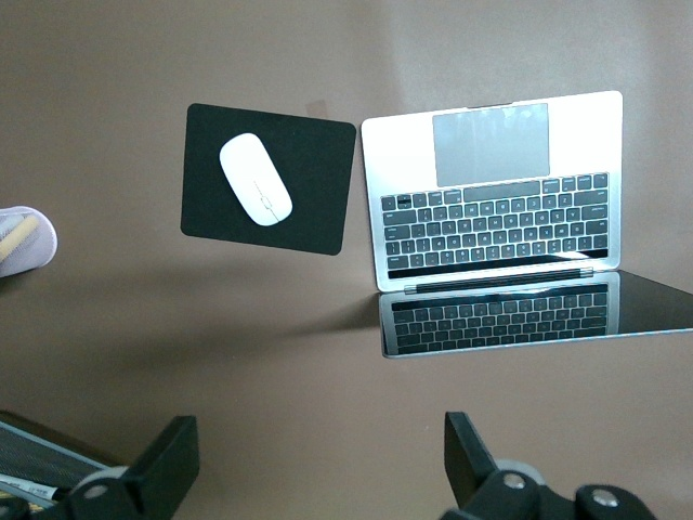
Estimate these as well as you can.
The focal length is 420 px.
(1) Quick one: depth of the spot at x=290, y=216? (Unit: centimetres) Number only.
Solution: 52
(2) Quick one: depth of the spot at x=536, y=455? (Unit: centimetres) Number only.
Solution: 57
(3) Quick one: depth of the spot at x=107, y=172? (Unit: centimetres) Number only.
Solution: 52
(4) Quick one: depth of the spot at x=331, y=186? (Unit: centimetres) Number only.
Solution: 52
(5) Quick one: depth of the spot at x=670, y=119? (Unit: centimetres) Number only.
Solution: 49
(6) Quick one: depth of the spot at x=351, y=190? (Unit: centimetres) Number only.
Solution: 52
